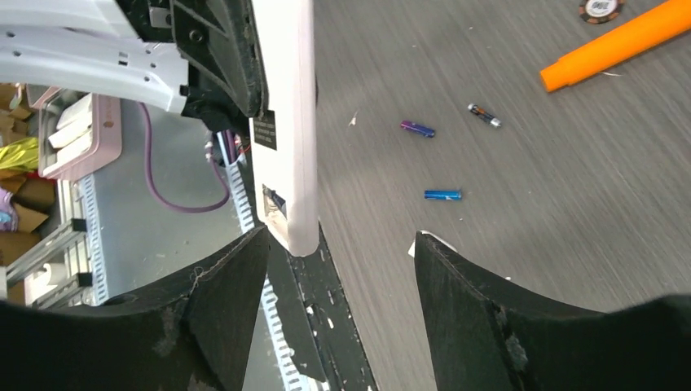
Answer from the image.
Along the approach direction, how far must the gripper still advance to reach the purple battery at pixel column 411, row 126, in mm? 269 millimetres.
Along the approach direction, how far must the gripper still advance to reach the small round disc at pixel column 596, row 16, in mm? 310 millimetres.
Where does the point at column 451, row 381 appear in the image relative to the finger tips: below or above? Below.
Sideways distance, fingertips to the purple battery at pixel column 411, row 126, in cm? Right 8.2 centimetres.
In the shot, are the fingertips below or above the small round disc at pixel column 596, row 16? Below.
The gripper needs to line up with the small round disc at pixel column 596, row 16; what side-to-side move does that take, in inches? Right 10.7 inches.
